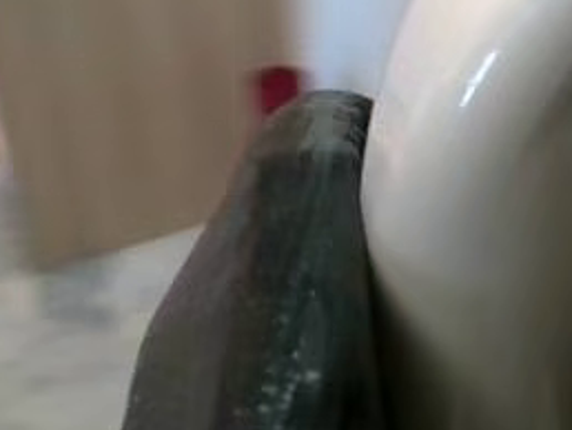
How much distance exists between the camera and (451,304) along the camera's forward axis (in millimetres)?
62

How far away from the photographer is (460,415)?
0.220 feet

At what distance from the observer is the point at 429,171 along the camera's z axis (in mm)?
60

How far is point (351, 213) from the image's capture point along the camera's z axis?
2.76 inches

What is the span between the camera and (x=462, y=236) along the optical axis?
0.195 feet

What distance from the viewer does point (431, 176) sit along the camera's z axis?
5.9cm

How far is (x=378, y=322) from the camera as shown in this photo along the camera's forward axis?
68 millimetres
